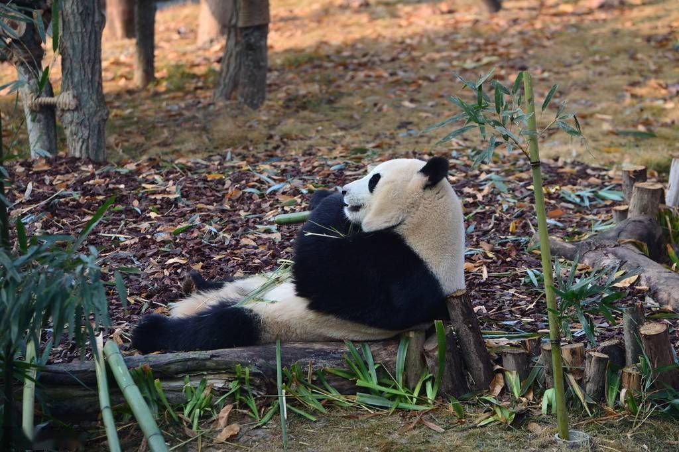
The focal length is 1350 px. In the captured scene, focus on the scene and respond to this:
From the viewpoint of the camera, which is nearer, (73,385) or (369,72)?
(73,385)

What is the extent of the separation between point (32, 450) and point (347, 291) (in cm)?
154

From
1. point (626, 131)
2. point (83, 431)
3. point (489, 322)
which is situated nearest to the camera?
point (83, 431)

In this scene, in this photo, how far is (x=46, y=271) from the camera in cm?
420

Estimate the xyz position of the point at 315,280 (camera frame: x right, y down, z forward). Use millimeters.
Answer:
(-106, 239, 5926)

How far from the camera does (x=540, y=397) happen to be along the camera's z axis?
5.91 m

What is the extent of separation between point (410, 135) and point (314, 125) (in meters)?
1.17

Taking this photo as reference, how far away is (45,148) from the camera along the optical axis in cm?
1165

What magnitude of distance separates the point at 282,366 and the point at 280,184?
15.2 ft

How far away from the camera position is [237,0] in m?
14.4

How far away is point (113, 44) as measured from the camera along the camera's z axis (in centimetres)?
2073

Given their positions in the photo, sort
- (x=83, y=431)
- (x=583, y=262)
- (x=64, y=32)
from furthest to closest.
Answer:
(x=64, y=32), (x=583, y=262), (x=83, y=431)

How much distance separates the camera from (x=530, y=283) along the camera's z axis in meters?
7.91

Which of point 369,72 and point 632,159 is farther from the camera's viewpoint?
point 369,72

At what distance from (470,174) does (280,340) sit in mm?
5339

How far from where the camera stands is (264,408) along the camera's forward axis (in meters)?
5.73

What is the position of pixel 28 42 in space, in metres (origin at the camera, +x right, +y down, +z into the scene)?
(-2.48, -1.46, 10.77)

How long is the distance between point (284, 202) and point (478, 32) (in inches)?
418

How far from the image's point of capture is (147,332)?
6.23m

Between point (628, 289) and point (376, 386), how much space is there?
240cm

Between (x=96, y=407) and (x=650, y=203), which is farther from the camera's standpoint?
(x=650, y=203)

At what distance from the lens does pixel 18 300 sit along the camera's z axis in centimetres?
398

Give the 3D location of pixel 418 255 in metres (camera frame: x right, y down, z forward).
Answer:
(0.34, 0.13, 5.82)
